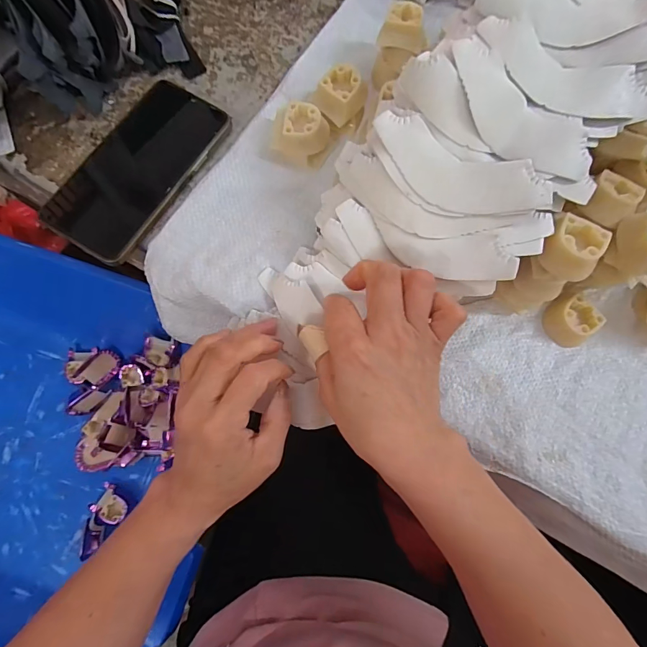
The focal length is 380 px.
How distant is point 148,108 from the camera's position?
0.409m

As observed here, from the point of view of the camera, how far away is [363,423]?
0.723ft

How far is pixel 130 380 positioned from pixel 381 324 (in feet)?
1.374

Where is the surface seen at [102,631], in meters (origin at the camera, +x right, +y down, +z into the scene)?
(-0.134, 0.186, 0.226)

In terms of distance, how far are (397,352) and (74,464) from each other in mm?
498

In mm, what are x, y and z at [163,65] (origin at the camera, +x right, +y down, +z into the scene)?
(-145, -234, 355)

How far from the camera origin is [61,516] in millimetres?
502

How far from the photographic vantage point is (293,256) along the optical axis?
310 millimetres

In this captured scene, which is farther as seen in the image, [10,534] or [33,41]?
[10,534]

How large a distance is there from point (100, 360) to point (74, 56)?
1.131ft

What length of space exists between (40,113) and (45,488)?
0.451 metres

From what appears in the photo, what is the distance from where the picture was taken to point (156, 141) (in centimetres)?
43.4

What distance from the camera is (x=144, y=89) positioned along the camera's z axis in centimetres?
35.1

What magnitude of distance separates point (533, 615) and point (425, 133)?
0.914 ft

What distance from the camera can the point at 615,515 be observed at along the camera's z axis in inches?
10.75

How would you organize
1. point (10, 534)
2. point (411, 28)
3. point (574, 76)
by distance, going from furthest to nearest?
point (10, 534)
point (411, 28)
point (574, 76)

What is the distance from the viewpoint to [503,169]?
23.8 centimetres

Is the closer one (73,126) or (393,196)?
(393,196)

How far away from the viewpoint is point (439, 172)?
247mm

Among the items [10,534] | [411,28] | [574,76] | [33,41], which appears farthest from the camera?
[10,534]

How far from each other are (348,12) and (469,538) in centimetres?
44.2

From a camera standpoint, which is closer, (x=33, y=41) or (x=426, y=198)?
(x=426, y=198)

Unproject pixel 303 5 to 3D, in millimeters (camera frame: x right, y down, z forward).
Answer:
(-19, -312, 384)
